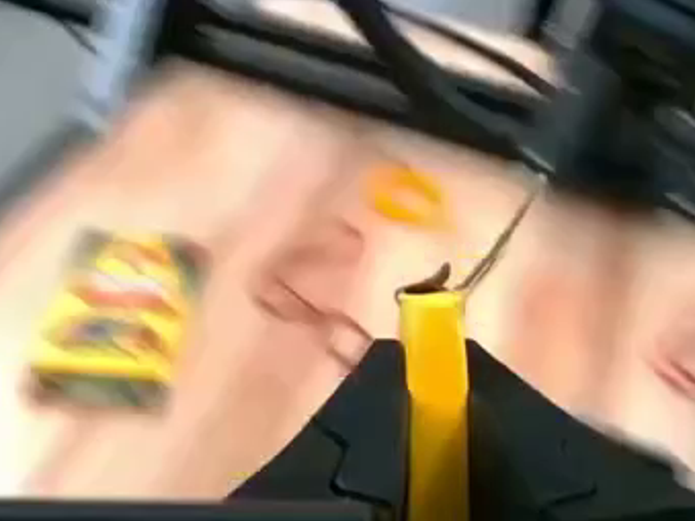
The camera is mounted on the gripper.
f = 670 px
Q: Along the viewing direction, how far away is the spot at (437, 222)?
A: The spot at (437, 222) sits about 0.458 m away.
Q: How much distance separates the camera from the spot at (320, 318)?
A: Depth: 0.397 m.
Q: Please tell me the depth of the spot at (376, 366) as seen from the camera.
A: That's 0.093 m.
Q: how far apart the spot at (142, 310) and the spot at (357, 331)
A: About 0.124 m.
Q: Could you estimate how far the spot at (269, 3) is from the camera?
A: Roughly 0.603 m.
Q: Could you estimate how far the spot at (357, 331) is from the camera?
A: Maybe 0.394 m.
